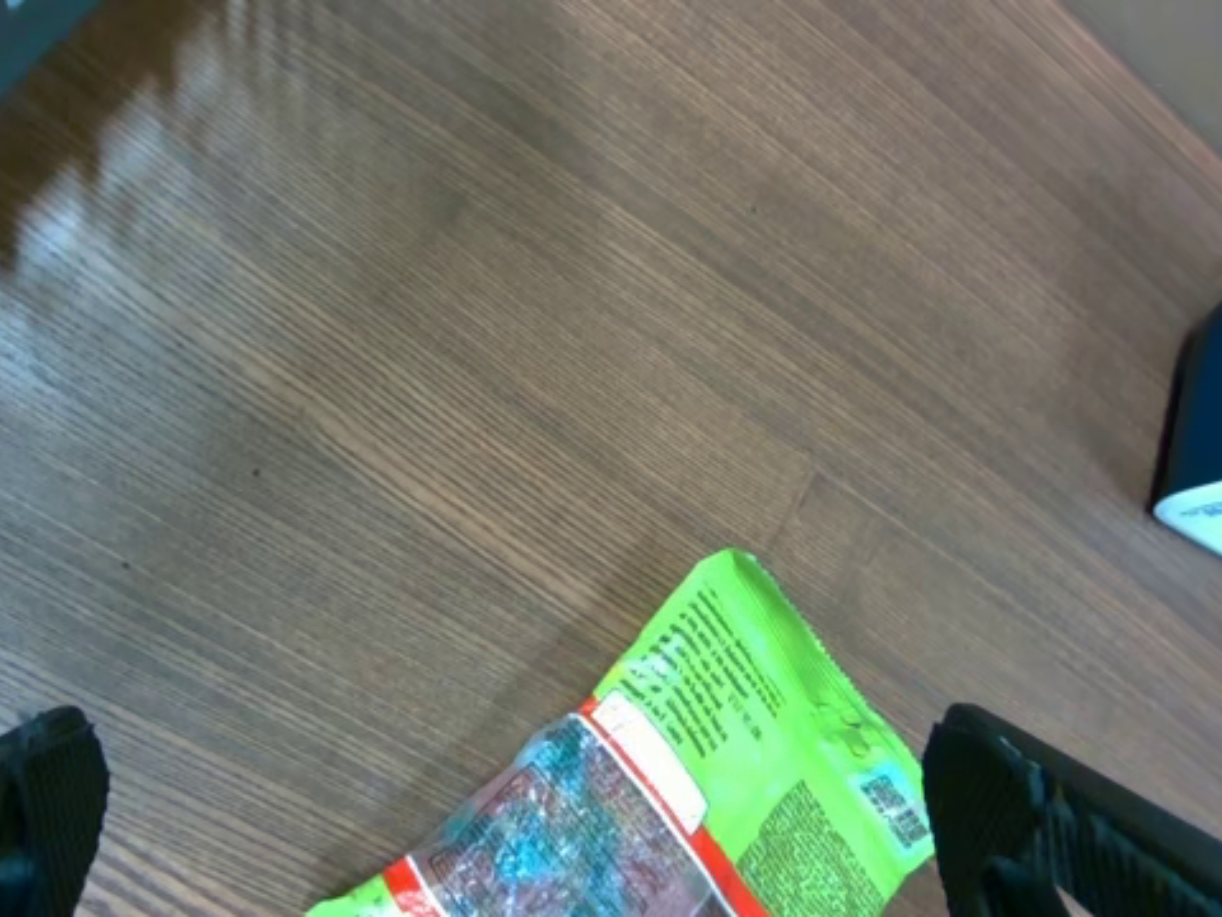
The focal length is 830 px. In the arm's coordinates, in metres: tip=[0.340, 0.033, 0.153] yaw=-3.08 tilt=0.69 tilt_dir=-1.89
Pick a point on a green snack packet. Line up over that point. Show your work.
Green snack packet: at (716, 798)
Spot straight below the gripper: (353, 662)
Gap right in the picture ≈ 0.112 m
Gap up in the picture ≈ -0.041 m
Picture right, in the arm's axes = (cos(yaw), sin(yaw)) = (cos(-3.08), sin(-3.08)) = (-0.998, -0.062)
Picture up, in the arm's axes = (-sin(yaw), cos(yaw)) = (0.062, -0.998)
Move = gap right × picture right + gap up × picture up = 0.112 × (-0.998, -0.062) + (-0.041) × (0.062, -0.998) = (-0.114, 0.034) m
Goal = tip + move = (0.340, 0.033) + (-0.114, 0.034) = (0.226, 0.067) m
Length of the move = √((-0.114)² + 0.034²) = 0.119 m
Already lined up (within 0.02 m)? 0.119 ≥ 0.02, so no
